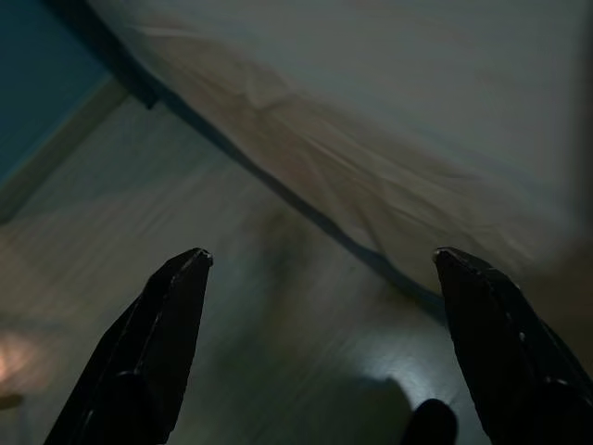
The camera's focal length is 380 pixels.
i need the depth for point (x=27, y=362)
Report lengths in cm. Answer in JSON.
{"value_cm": 80.5}

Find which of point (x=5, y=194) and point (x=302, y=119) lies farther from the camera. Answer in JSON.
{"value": "point (x=5, y=194)"}

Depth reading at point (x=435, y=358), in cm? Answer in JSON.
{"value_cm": 60.3}

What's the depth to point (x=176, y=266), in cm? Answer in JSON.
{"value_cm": 9.2}

